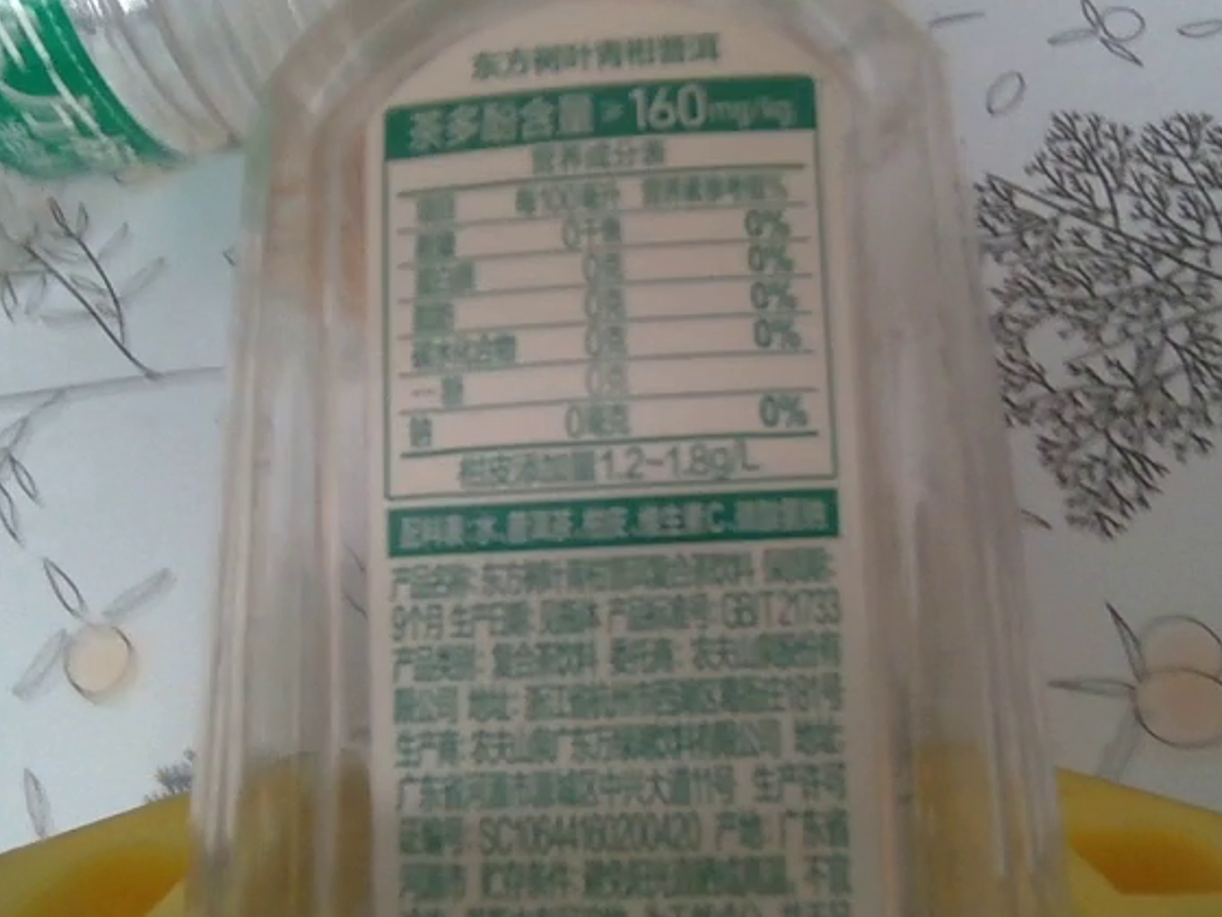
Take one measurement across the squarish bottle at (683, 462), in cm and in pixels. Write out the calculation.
Actual size ≈ 10.2 cm
Endpoints: (228, 462), (1007, 462)
Apparent size = 1007 − 228 = 779 px
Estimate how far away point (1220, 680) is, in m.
0.10
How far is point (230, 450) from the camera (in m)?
0.12
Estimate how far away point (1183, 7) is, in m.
0.12
